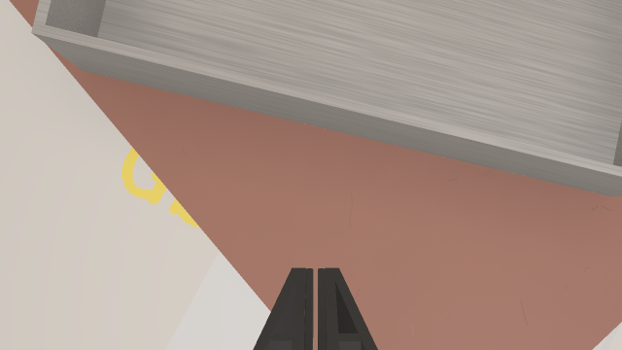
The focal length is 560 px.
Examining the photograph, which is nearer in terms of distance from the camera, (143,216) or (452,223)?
(143,216)

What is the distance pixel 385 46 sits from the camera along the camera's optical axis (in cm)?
26.8

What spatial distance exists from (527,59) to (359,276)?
0.14m

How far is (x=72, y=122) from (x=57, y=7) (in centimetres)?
6.8

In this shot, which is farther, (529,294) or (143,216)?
(529,294)

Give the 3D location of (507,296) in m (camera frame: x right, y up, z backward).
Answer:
(0.098, -0.060, -0.278)

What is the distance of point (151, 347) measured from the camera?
255 millimetres

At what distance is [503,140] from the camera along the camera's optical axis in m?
0.21

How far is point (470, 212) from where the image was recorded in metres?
0.28

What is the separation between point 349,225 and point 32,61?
16.2cm

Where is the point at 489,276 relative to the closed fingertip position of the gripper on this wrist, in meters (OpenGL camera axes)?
(0.088, -0.029, -0.175)

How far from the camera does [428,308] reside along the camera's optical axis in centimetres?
27.3

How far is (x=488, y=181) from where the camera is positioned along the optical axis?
278 millimetres

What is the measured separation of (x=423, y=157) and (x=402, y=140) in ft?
0.09

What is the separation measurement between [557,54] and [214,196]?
0.18 metres

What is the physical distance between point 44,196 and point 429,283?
0.18 metres

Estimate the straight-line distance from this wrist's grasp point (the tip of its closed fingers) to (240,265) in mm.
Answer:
163

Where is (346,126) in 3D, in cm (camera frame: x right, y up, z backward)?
(1.6, 2.1, -24.6)

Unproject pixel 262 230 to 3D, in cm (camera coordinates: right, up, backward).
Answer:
(-2.3, -2.6, -26.2)

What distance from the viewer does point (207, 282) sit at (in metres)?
0.26

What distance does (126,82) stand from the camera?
0.835ft

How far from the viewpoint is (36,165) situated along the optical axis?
24.9cm

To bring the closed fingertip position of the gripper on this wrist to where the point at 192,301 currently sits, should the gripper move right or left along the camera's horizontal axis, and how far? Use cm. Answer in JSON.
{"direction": "left", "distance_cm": 5.5}
